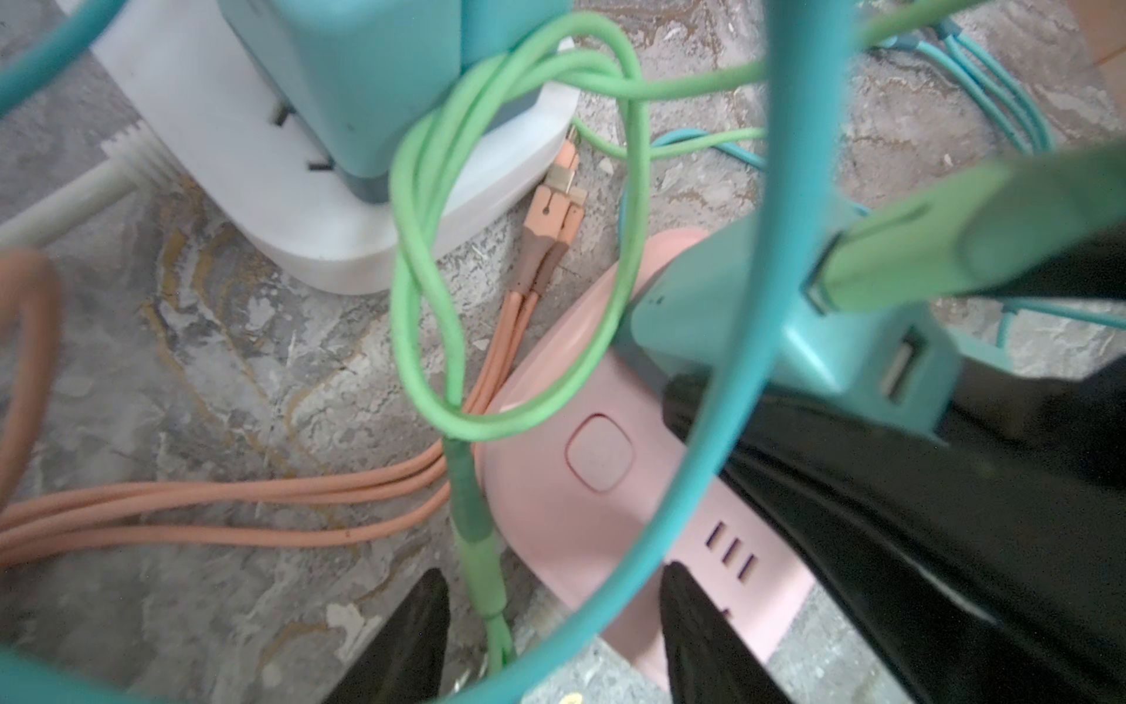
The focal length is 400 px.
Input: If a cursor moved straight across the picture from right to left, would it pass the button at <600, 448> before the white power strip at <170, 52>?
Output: yes
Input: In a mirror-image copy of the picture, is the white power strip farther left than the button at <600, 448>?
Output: no
